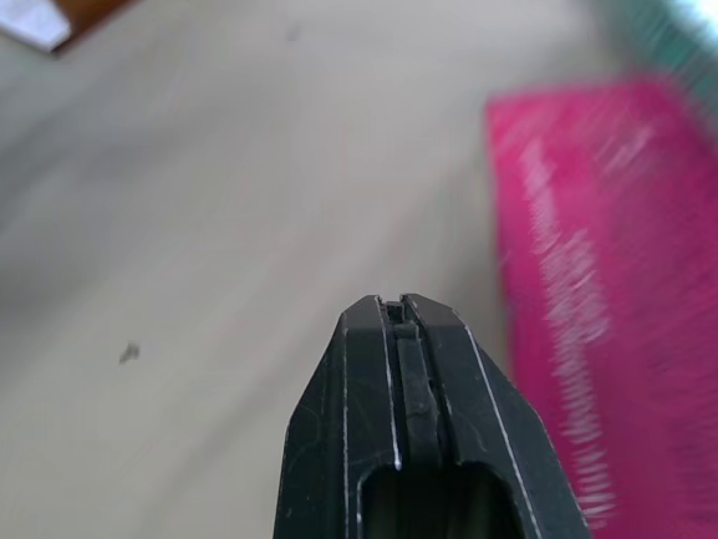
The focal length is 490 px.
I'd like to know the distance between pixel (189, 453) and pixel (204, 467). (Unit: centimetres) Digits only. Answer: 0.8
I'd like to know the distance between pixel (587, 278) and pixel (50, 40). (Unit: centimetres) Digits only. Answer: 39.1
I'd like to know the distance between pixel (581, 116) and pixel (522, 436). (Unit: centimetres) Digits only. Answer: 15.1
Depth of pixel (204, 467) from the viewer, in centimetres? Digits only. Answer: 15.1
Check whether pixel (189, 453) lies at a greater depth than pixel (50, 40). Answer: nope
